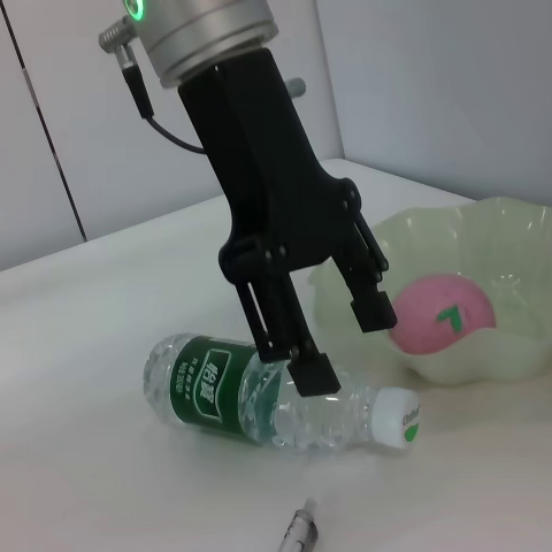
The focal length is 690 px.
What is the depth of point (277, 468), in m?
0.42
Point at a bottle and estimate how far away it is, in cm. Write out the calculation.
Position in the image: (271, 397)
Opposite edges: (143, 369), (417, 430)
Apparent span = sqrt((417 - 143)**2 + (430 - 369)**2) = 281 px
Actual span ~ 18.0 cm
Depth = focal length * actual span / apparent span = 690 * 18.0 / 281 = 44.2 cm
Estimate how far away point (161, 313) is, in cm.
64.6
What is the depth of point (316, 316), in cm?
47.0
